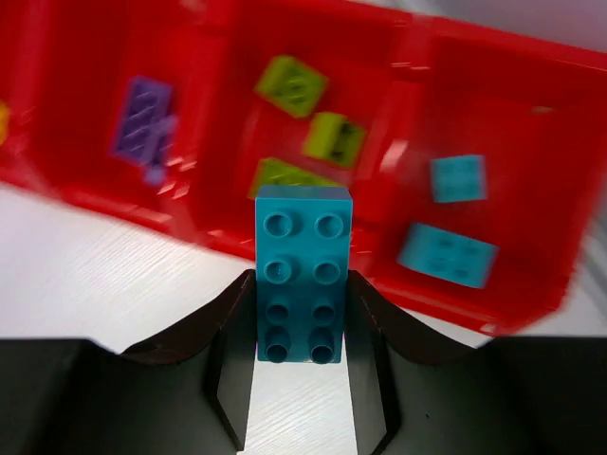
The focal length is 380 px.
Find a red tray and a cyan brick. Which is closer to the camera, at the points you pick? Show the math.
Red tray: pixel (541, 92), depth ≈ 24.0 cm
Cyan brick: pixel (302, 222), depth ≈ 12.2 cm
Comparison: 12.2 < 24.0
Answer: cyan brick
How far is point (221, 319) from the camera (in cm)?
9.4
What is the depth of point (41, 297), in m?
0.343
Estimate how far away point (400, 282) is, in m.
0.255
